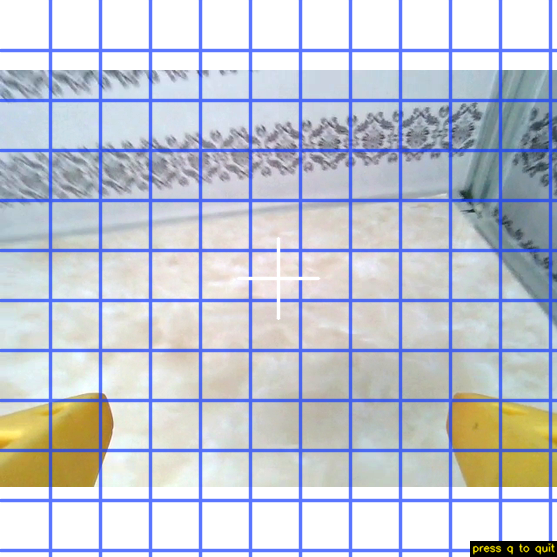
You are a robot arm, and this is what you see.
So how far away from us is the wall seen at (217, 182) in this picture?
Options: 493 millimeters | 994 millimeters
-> 493 millimeters
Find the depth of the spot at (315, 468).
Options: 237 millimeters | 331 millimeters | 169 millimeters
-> 237 millimeters
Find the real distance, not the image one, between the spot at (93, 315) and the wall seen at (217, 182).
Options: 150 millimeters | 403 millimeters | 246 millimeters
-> 246 millimeters
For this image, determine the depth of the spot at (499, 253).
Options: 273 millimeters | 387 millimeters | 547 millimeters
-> 387 millimeters
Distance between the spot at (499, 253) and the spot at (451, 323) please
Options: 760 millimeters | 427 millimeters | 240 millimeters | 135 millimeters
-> 135 millimeters
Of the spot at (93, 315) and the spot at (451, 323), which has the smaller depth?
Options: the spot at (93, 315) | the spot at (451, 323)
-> the spot at (451, 323)
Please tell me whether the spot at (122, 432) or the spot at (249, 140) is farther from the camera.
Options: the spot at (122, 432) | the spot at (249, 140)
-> the spot at (249, 140)
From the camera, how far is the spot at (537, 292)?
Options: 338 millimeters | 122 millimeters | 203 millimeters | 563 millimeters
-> 338 millimeters
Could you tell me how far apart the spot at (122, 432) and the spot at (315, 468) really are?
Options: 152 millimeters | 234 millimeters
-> 152 millimeters
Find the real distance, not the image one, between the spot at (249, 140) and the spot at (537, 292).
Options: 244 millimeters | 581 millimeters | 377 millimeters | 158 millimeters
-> 377 millimeters
